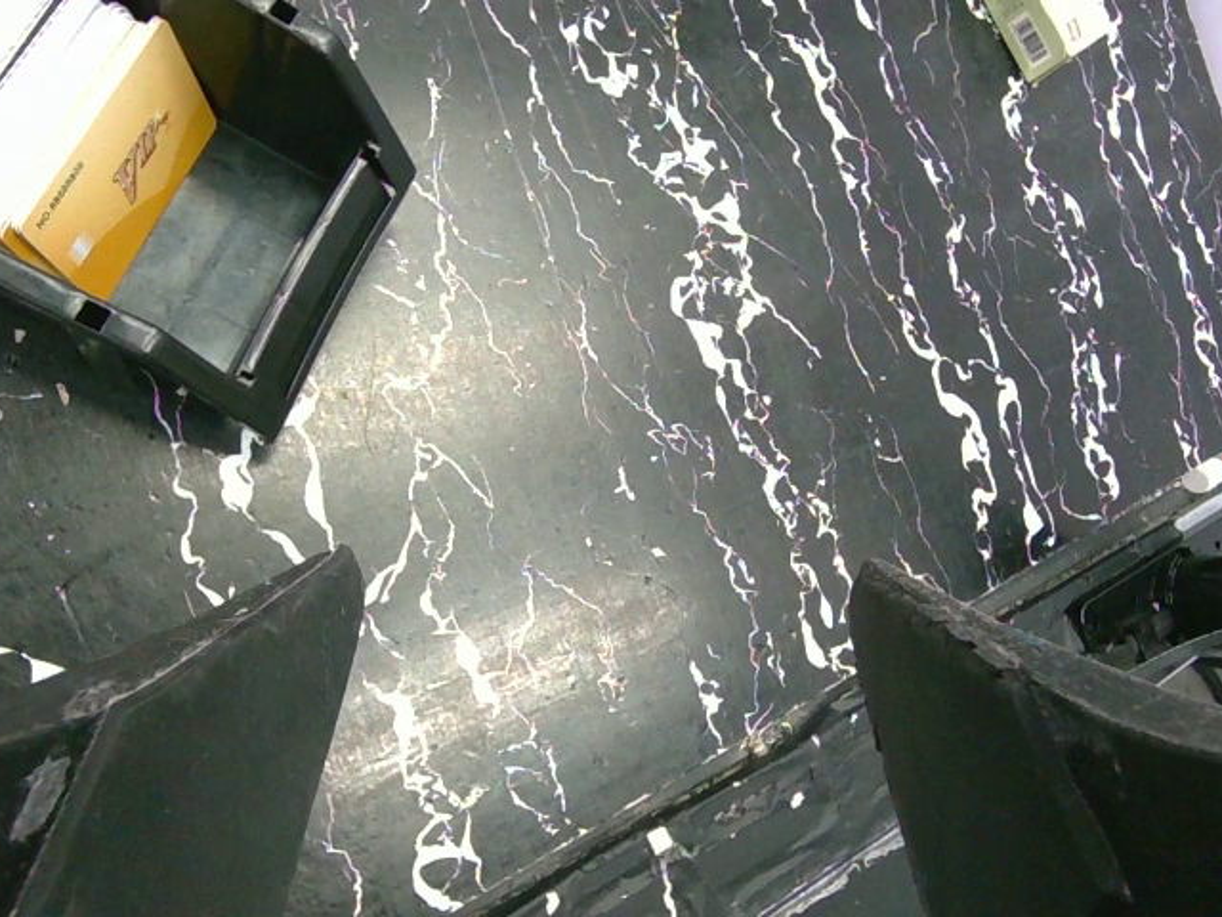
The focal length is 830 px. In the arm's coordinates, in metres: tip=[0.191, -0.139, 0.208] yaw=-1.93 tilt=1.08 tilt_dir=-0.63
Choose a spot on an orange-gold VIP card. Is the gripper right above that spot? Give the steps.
Orange-gold VIP card: at (111, 190)
Spot straight below the gripper: (383, 573)
Gap right in the image: about -0.100 m
Gap up in the image: about 0.125 m
Image right, in the arm's axes = (cos(yaw), sin(yaw)) = (cos(-1.93), sin(-1.93)) = (-0.352, -0.936)
Image up, in the arm's axes = (-sin(yaw), cos(yaw)) = (0.936, -0.352)
Move = gap right * image right + gap up * image up = -0.100 * (-0.352, -0.936) + 0.125 * (0.936, -0.352) = (0.152, 0.050) m
Target = tip + move = (0.191, -0.139) + (0.152, 0.050) = (0.343, -0.089) m
Length of the move = sqrt(0.152^2 + 0.050^2) = 0.160 m
Lined up (within 0.02 m)? 0.160 >= 0.02, so no
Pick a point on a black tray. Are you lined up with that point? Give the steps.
Black tray: at (230, 295)
Spot straight below the gripper: (383, 573)
Gap right in the image: about -0.061 m
Gap up in the image: about 0.104 m
Image right, in the arm's axes = (cos(yaw), sin(yaw)) = (cos(-1.93), sin(-1.93)) = (-0.352, -0.936)
Image up, in the arm's axes = (-sin(yaw), cos(yaw)) = (0.936, -0.352)
Move = gap right * image right + gap up * image up = -0.061 * (-0.352, -0.936) + 0.104 * (0.936, -0.352) = (0.119, 0.020) m
Target = tip + move = (0.191, -0.139) + (0.119, 0.020) = (0.310, -0.119) m
Length of the move = sqrt(0.119^2 + 0.020^2) = 0.121 m
Lined up (within 0.02 m)? 0.121 >= 0.02, so no
